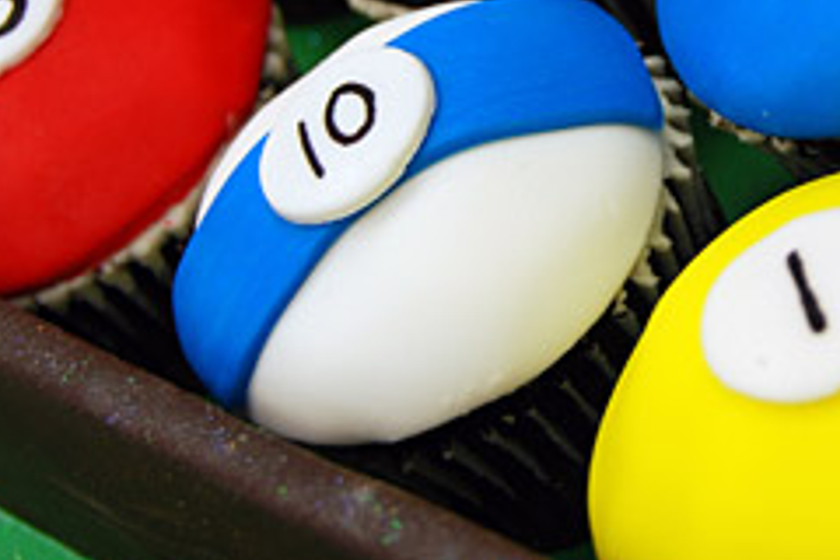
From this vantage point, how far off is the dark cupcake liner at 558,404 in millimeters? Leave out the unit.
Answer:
382
